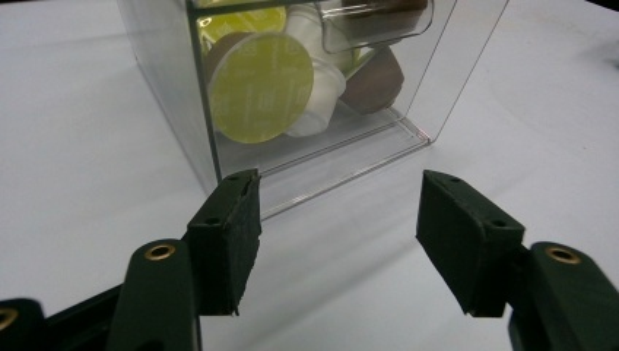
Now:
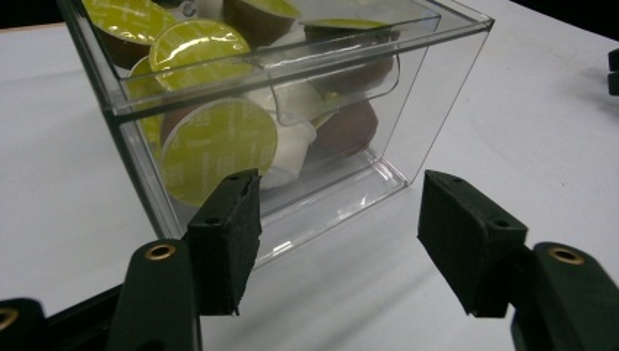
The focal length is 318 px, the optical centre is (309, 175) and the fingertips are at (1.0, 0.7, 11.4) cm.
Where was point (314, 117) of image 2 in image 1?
[345, 68]
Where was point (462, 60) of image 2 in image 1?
[486, 20]
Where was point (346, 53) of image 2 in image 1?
out of view
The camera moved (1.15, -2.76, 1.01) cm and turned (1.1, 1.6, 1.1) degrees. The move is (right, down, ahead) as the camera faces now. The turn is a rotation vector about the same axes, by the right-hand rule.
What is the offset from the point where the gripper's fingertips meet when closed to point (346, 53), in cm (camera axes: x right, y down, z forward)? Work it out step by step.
Same point in image 1: out of view, so can't triangulate
Estimated depth ≈ 11.0 cm
Right of the camera = (x − centre x) × depth / focal length = (346 − 309) × 11.0 / 318 = 1.3 cm
Down from the camera = (y − centre y) × depth / focal length = (53 − 175) × 11.0 / 318 = -4.2 cm
From the fingertips = (right, down, depth) − fingertips = (1.3, -4.2, 11.0) − (1.0, 0.7, 11.4) = (0.3, -4.9, -0.4) cm
Would closing now pinch that exact spot? no
